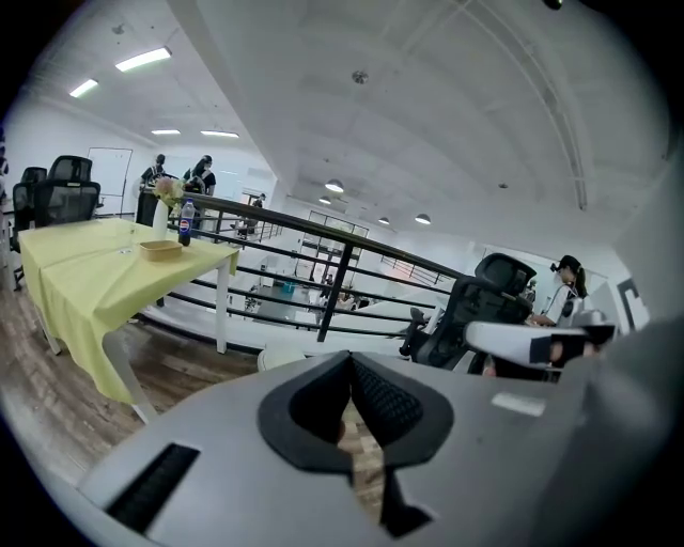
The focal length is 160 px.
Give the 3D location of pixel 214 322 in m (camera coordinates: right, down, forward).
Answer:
(-1.037, 0.399, 1.048)

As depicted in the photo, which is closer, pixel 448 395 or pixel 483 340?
pixel 448 395

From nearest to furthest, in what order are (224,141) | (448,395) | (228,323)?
(448,395), (228,323), (224,141)

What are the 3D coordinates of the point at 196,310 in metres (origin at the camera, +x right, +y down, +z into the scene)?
(-1.251, 0.324, 1.057)

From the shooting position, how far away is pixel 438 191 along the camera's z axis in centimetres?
423.3

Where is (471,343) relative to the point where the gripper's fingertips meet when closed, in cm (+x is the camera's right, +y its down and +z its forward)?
(10.9, 1.3, 0.9)

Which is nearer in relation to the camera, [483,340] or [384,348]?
[483,340]

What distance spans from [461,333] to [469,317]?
0.12m

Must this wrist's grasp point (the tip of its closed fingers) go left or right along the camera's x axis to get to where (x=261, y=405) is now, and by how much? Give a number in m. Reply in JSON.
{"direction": "left", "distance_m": 0.040}

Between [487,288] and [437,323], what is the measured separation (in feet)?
2.47

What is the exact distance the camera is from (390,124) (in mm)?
2557

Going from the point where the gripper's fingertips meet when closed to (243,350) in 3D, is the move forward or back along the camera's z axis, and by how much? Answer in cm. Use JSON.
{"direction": "forward", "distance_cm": 89.0}

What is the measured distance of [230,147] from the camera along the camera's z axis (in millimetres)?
3625

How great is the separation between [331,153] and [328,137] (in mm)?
586

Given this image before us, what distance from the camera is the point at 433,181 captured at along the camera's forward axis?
3.90 meters

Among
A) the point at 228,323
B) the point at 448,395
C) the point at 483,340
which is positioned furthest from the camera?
the point at 228,323

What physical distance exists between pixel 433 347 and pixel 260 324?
4.277 ft

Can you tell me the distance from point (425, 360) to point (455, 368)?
0.18 m

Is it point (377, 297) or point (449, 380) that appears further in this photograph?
point (377, 297)

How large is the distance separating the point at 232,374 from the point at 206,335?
35.2 centimetres

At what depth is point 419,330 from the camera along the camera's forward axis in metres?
1.08

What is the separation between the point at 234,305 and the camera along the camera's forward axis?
11.130 ft

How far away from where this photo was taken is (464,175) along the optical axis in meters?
3.23

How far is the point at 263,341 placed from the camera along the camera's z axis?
1.09 meters

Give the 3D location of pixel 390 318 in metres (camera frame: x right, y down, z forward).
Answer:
(0.407, 0.422, 1.387)

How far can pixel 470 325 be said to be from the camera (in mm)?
126

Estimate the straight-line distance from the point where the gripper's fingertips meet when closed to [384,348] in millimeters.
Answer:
1541
